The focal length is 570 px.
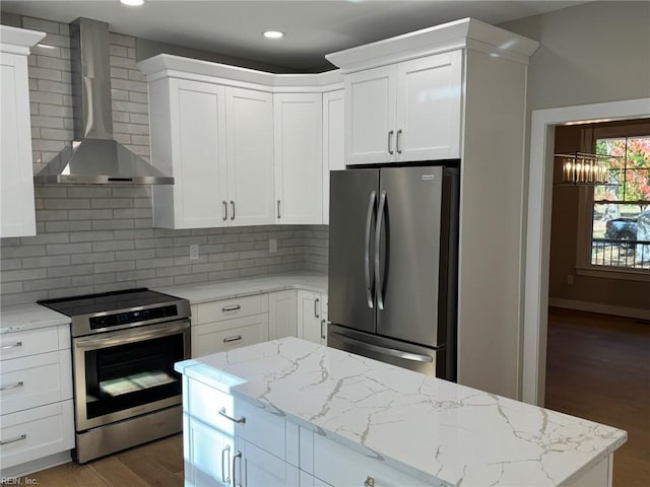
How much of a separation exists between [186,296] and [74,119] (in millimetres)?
1377

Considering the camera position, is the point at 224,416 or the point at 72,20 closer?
the point at 224,416

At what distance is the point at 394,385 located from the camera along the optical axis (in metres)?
2.09

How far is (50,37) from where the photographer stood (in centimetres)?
362

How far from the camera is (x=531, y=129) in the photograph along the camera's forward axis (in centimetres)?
355

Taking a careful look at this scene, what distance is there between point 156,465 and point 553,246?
621cm

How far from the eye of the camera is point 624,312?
23.7 ft

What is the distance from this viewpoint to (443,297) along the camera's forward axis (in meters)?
3.20

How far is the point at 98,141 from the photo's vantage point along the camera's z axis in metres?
3.65

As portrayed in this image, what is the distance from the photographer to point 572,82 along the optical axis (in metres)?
3.36

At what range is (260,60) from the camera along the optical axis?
4750 millimetres

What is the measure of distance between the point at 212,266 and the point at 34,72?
1.85 metres

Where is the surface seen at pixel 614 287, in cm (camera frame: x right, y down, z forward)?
(373, 57, 732)

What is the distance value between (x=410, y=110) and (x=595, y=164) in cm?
427

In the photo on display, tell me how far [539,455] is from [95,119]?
3263mm

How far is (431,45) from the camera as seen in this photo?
3238 mm

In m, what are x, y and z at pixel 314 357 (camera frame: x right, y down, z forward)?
(-0.05, 0.49, 2.42)

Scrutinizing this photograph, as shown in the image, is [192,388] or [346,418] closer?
[346,418]

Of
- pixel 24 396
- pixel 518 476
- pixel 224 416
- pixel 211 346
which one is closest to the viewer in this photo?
pixel 518 476

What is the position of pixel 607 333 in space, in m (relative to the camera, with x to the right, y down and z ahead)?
(3.22, 1.02, 6.49)

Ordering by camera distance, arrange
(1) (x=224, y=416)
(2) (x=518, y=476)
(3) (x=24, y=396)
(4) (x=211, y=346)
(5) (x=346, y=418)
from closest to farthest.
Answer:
1. (2) (x=518, y=476)
2. (5) (x=346, y=418)
3. (1) (x=224, y=416)
4. (3) (x=24, y=396)
5. (4) (x=211, y=346)

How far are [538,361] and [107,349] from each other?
270 centimetres

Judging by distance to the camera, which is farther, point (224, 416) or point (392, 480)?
point (224, 416)
